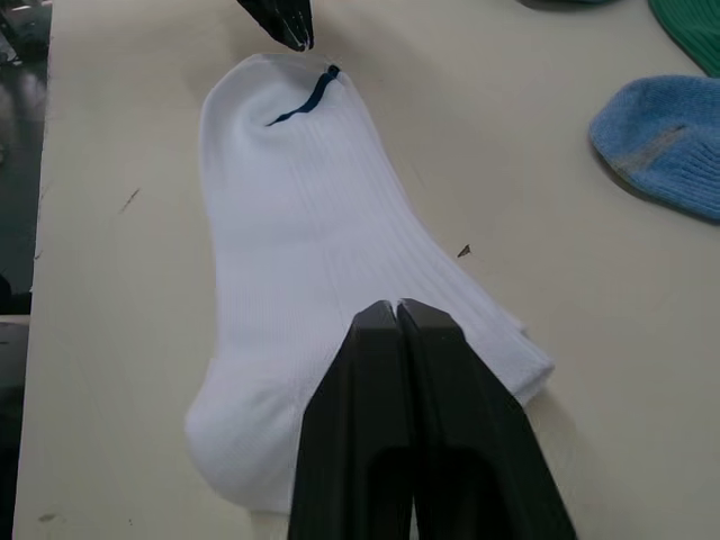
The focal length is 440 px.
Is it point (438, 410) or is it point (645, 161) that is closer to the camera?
point (438, 410)

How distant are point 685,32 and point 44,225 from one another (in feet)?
1.191

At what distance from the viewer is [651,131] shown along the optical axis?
0.203 meters

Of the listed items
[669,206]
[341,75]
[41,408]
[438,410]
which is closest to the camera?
[438,410]

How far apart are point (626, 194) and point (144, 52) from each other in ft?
0.973

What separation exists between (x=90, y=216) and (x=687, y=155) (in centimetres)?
27.2

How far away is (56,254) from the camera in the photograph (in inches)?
7.47

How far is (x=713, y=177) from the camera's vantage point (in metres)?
0.187

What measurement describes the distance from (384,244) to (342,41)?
0.598 feet

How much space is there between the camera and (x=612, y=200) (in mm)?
190

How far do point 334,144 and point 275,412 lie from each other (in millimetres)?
130

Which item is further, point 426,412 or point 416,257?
point 416,257

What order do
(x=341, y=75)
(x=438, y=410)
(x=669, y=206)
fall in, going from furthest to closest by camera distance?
(x=341, y=75) → (x=669, y=206) → (x=438, y=410)

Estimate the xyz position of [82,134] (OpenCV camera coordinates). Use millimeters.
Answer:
(-152, -74, 239)

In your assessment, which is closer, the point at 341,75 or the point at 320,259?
the point at 320,259

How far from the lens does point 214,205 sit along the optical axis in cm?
19.2

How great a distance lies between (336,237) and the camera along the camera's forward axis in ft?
0.537

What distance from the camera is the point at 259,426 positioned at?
106mm

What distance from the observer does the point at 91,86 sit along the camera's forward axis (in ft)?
0.878

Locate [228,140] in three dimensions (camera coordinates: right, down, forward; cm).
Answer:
(-6.3, -6.3, 21.3)

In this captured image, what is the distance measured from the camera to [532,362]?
11.3cm

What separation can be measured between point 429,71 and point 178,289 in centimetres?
18.5

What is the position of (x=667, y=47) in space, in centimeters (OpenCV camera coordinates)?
(18.5, -13.3, 25.9)
